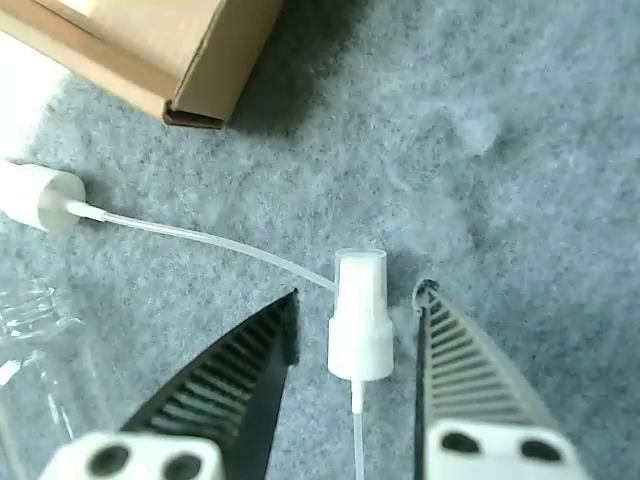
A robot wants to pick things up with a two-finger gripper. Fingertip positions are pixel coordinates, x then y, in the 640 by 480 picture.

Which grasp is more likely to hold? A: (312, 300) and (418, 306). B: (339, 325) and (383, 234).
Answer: A

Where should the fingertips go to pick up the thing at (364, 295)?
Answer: [[303, 304], [427, 312]]

